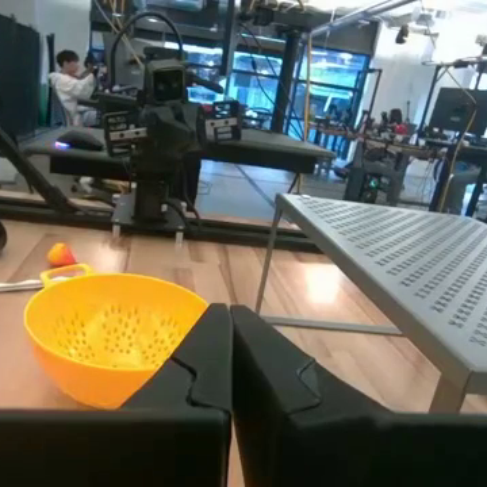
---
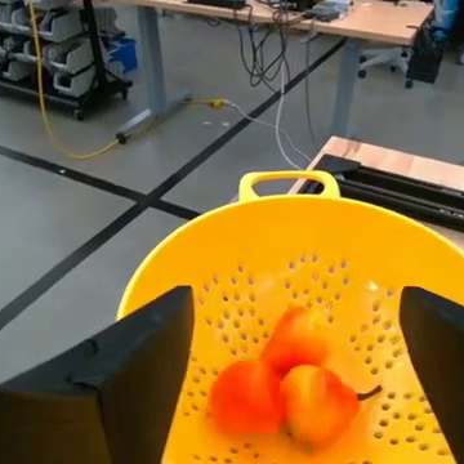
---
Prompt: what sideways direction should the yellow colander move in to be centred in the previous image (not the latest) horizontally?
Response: Right.

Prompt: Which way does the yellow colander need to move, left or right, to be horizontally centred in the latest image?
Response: Left.

